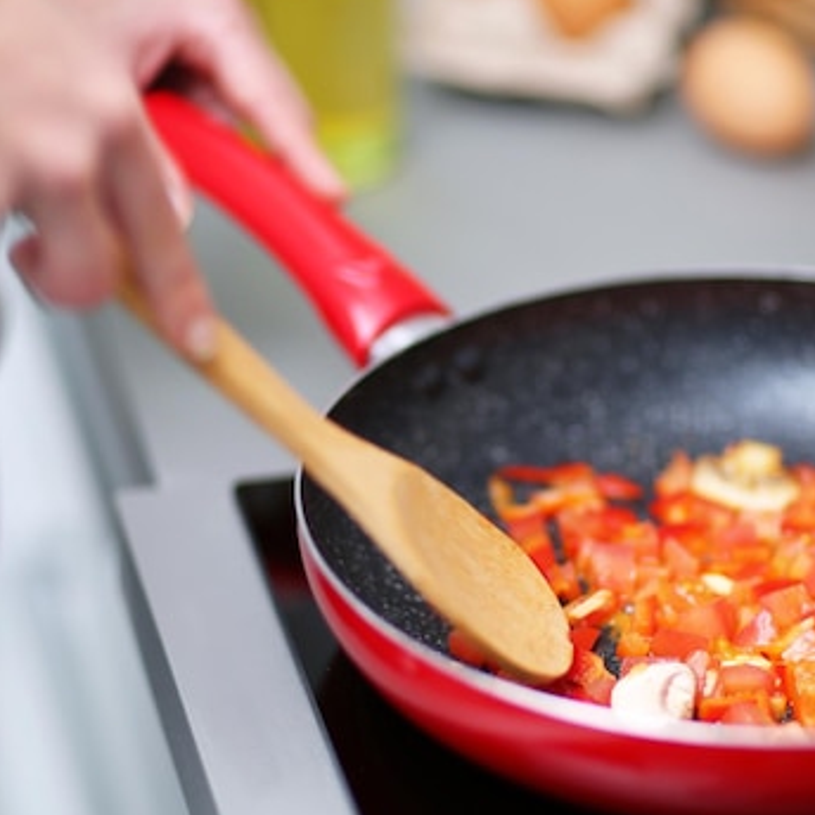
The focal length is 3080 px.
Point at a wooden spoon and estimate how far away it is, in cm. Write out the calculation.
Pixel: (403, 512)
Edge pixels: (124, 280), (569, 659)
Size in the image = √((569 − 124)² + (659 − 280)²) = 585 px
Physical size ≈ 18.0 cm
Distance = focal length × physical size ÷ size in the image = 3080 × 18.0 ÷ 585 = 94.8 cm
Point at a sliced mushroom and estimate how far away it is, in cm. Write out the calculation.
Pixel: (745, 477)
Edge pixels: (692, 475), (797, 484)
Size in the image = √((797 − 692)² + (484 − 475)²) = 105 px
Physical size ≈ 3.7 cm
Distance = focal length × physical size ÷ size in the image = 3080 × 3.7 ÷ 105 = 108.5 cm
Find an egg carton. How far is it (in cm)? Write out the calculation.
Pixel: (550, 60)
Edge pixels: (406, 55), (704, 3)
Size in the image = √((704 − 406)² + (55 − 3)²) = 303 px
Physical size ≈ 14.1 cm
Distance = focal length × physical size ÷ size in the image = 3080 × 14.1 ÷ 303 = 143.3 cm
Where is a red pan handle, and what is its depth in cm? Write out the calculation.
Pixel: (294, 228)
Edge pixels: (148, 95), (401, 321)
Size in the image = √((401 − 148)² + (321 − 95)²) = 339 px
Physical size ≈ 12.3 cm
Distance = focal length × physical size ÷ size in the image = 3080 × 12.3 ÷ 339 = 111.8 cm
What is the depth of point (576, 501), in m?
1.070
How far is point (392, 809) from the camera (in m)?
0.944
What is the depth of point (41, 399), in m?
1.395
